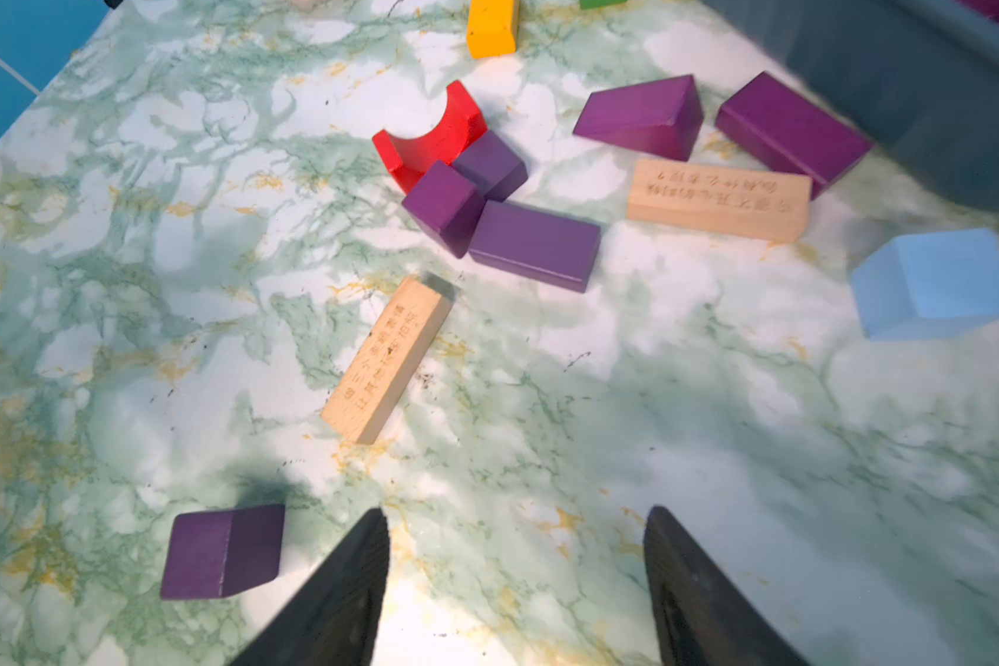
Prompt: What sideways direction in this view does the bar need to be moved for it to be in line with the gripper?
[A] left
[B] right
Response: A

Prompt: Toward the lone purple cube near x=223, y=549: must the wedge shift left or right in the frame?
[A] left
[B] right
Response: A

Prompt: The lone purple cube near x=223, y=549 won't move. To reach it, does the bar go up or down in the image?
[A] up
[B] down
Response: B

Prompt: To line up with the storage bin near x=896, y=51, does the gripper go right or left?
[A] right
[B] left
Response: A

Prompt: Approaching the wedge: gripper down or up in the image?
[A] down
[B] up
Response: B

